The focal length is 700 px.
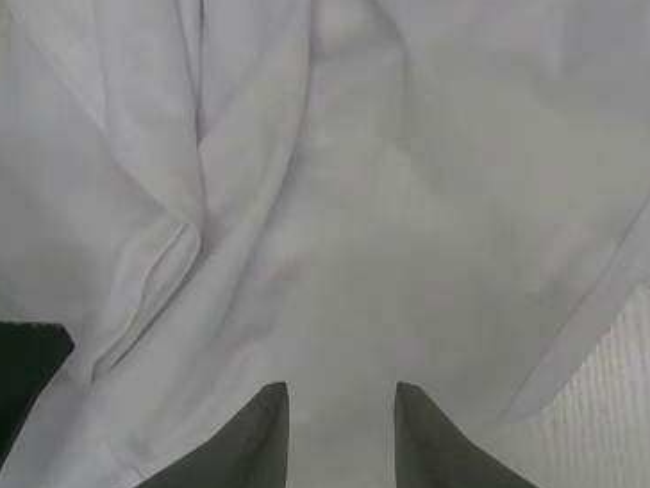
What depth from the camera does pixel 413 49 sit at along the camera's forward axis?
0.307m

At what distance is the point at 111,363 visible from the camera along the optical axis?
0.320m

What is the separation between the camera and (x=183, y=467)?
3.68 inches

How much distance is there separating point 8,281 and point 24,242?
0.021m

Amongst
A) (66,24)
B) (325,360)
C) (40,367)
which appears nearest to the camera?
(40,367)

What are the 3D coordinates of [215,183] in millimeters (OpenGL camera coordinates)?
(-49, 27, -320)

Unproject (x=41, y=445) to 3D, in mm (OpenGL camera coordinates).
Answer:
(-134, -95, -322)

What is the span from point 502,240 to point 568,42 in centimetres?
8.6

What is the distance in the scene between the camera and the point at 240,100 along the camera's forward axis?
322mm

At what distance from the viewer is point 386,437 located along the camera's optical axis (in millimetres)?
288

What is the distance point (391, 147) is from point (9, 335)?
169 mm

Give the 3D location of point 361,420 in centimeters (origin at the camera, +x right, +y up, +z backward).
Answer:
(1.6, -7.6, -29.1)

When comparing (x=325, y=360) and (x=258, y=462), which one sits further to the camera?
(x=325, y=360)

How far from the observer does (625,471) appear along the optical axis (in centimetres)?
26.6

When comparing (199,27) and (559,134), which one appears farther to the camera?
(199,27)

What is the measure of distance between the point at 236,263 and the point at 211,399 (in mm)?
62

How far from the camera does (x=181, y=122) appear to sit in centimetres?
31.1

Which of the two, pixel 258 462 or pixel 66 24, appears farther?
pixel 66 24

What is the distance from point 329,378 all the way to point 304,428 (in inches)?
0.96

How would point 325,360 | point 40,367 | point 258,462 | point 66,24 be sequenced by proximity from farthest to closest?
point 66,24 → point 325,360 → point 40,367 → point 258,462

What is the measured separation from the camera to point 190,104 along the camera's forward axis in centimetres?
31.9

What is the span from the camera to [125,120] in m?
0.306

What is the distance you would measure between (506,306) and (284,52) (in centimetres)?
14.8
